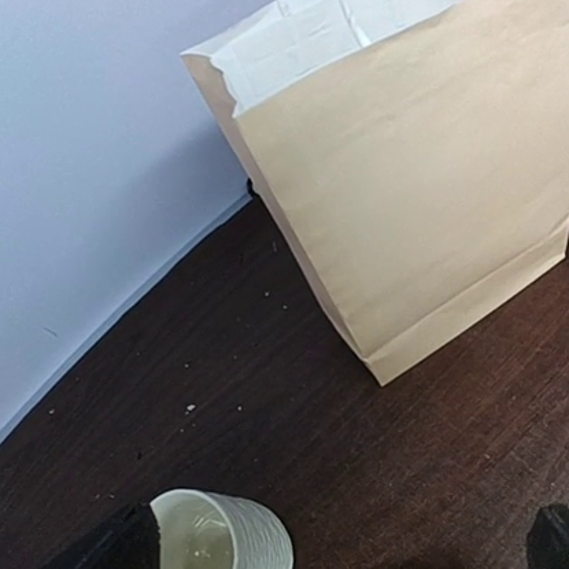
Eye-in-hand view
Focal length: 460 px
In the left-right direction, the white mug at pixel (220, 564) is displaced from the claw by 10 centimetres to the left.
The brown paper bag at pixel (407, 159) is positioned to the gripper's right.
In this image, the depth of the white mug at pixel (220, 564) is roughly 32 centimetres.
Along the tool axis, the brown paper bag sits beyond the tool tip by 17 centimetres.
